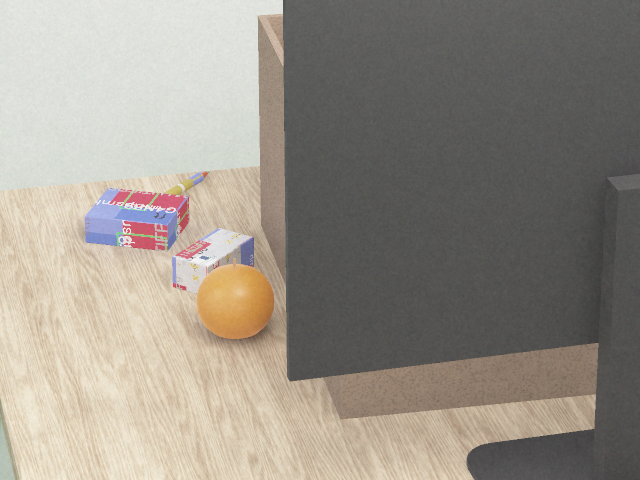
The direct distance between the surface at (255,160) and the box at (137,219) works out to 0.53 m.
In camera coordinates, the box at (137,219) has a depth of 2.41 m.
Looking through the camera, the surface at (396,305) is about 1.88 m away.
